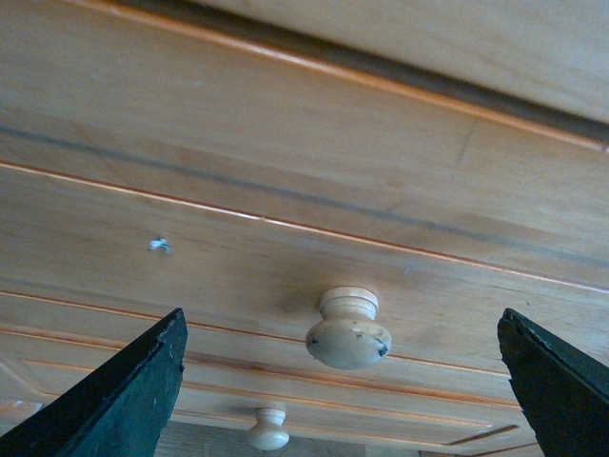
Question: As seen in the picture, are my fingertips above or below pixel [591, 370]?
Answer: Above

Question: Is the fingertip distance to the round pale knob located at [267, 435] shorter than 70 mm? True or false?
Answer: False

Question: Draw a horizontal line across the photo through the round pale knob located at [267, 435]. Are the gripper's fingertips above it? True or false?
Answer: True

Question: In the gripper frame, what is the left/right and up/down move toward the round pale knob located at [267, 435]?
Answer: 30 mm to the left, 144 mm down

